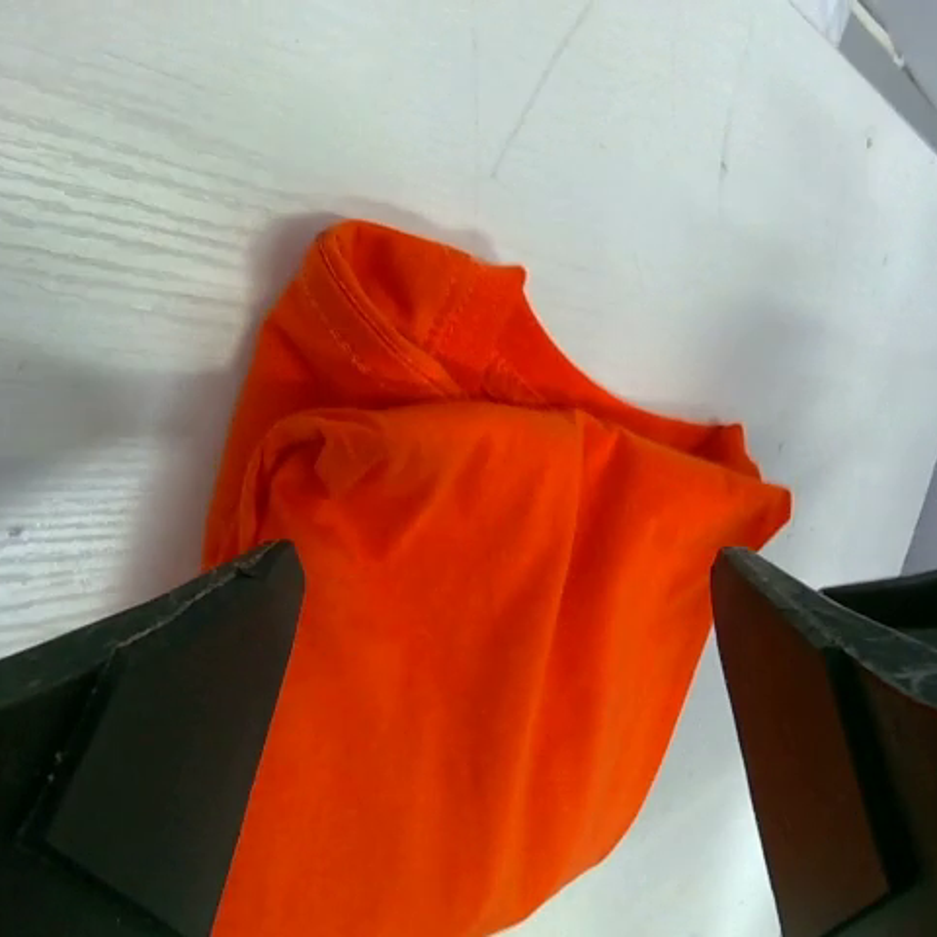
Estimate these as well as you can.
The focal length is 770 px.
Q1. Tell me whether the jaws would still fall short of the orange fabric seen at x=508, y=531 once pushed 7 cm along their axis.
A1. no

